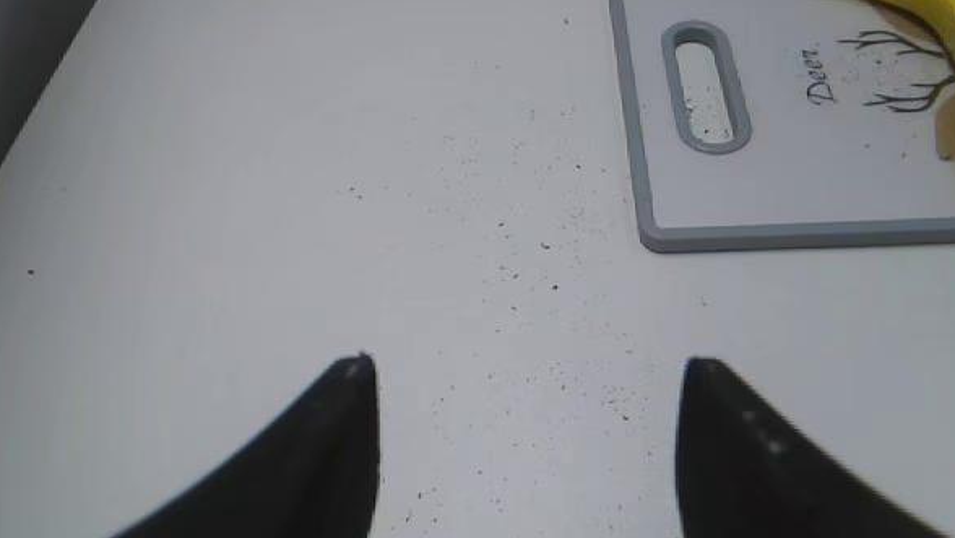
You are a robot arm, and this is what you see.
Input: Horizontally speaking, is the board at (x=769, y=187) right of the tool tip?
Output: yes
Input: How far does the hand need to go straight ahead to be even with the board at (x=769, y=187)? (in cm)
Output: ~29.1 cm
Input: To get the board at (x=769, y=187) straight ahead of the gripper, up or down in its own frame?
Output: down
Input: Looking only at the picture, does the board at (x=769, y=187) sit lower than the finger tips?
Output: no
